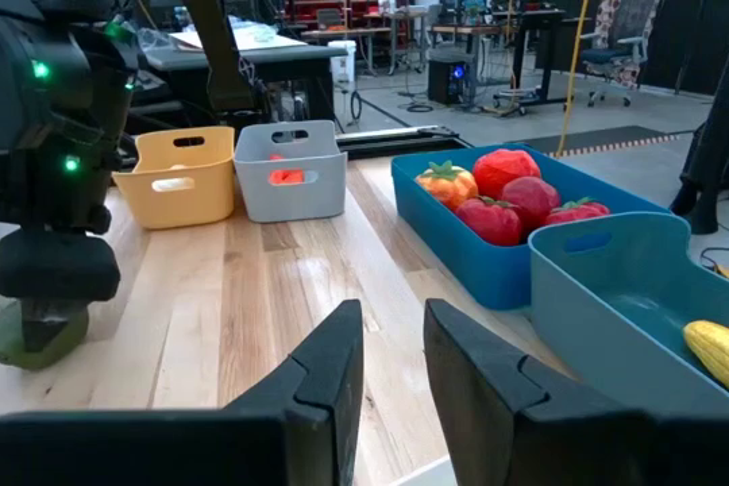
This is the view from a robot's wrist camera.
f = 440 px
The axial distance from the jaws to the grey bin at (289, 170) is 0.428 m.
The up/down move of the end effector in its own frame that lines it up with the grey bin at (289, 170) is 0.042 m down.
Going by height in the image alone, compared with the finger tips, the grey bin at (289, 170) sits higher.
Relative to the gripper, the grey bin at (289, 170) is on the left.
